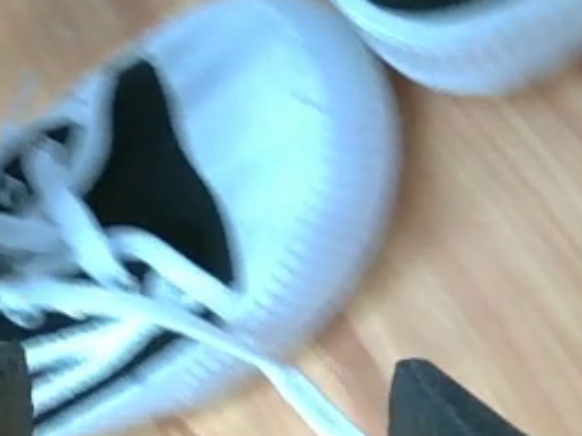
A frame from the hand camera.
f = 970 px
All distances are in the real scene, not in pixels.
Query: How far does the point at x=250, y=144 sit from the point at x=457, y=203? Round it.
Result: approx. 6 cm
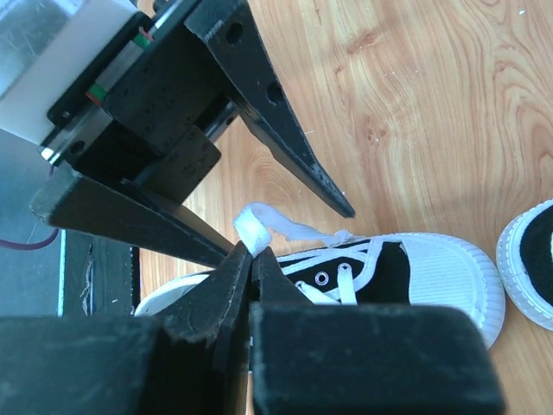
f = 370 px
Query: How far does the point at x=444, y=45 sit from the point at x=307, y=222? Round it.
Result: approx. 18 cm
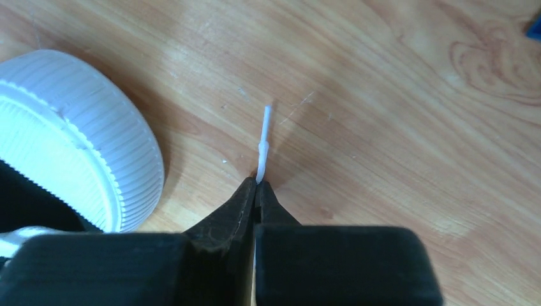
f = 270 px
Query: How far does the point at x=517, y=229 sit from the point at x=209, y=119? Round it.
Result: approx. 17 cm
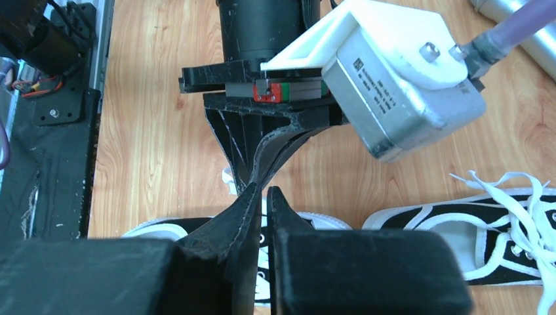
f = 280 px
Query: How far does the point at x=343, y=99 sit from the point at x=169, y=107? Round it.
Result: approx. 33 cm
